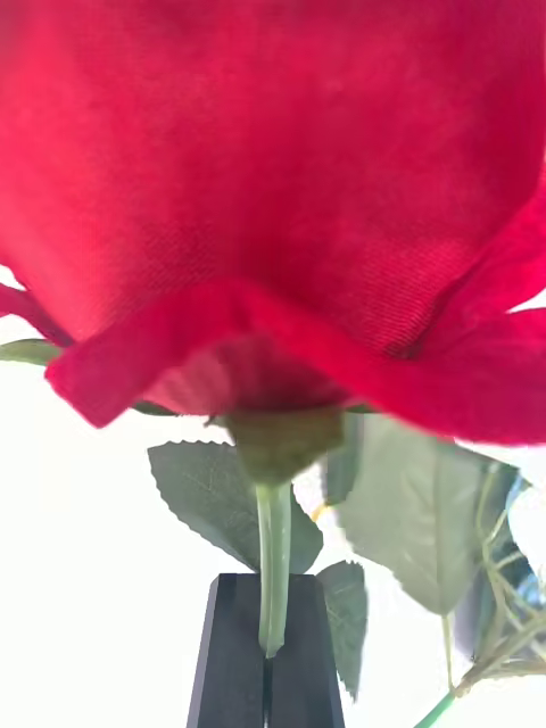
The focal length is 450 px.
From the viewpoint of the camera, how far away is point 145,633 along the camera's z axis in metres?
0.15

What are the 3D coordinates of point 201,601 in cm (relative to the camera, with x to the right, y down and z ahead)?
(-2.4, 8.4, 15.7)

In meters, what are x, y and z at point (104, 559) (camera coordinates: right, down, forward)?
(-0.055, 0.064, 0.146)

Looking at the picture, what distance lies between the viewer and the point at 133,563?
5.86 inches

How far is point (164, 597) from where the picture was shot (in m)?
0.15

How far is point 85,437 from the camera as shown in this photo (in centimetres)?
13.9

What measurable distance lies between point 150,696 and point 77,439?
3.86 inches

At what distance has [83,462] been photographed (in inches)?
5.52

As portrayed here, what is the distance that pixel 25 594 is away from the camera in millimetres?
140

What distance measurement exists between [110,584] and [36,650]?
0.100 feet

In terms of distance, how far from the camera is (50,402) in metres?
0.14

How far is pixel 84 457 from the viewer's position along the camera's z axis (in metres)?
0.14

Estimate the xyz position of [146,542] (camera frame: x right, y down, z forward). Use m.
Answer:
(-0.042, 0.060, 0.149)

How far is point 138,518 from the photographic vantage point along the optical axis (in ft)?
0.48

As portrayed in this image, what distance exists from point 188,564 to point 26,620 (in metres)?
0.05

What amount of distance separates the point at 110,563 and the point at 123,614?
0.02 metres
